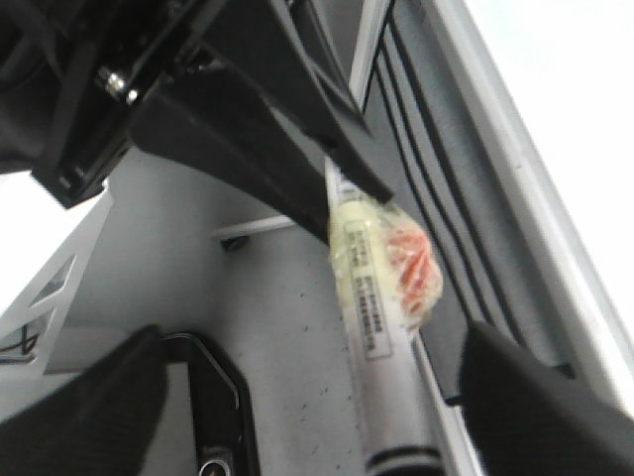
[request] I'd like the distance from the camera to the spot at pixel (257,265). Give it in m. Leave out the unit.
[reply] 1.163
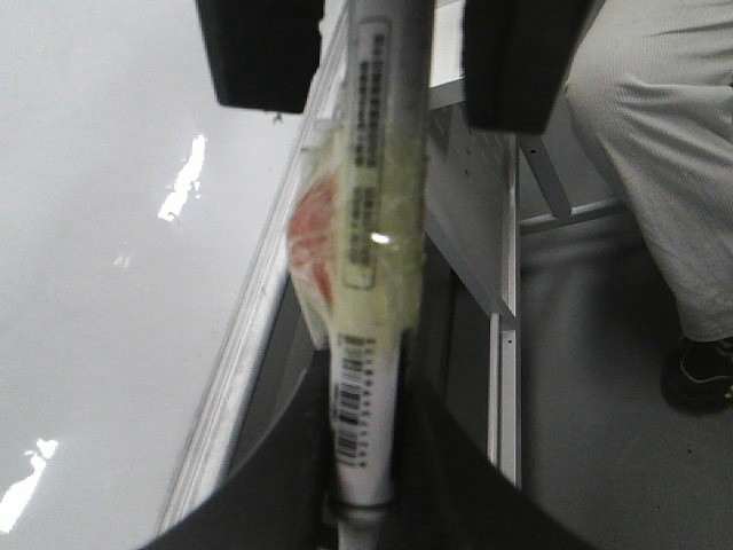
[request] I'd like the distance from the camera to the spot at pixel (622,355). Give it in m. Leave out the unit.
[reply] 1.150
